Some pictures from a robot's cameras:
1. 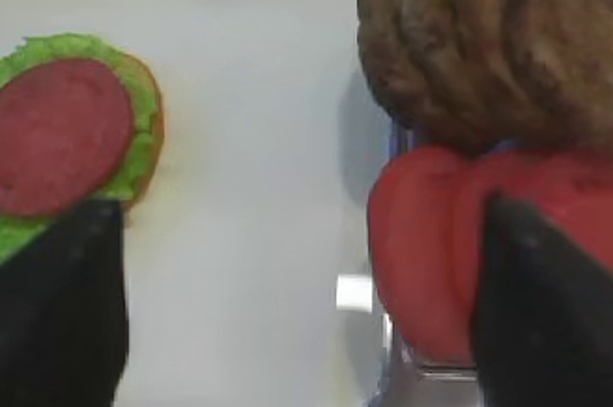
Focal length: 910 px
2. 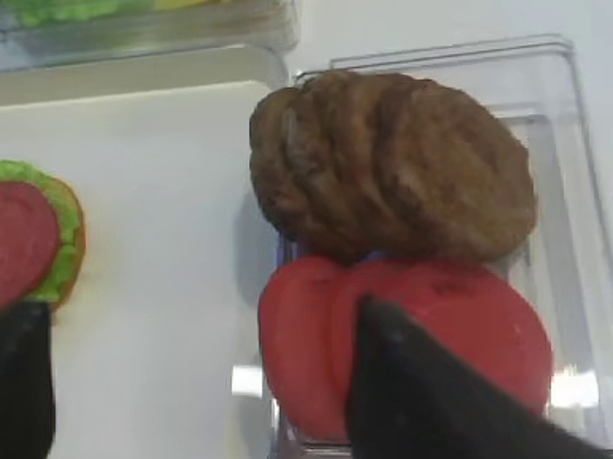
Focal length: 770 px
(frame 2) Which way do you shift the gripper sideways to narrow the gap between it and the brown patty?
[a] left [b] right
b
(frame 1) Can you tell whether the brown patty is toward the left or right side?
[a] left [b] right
b
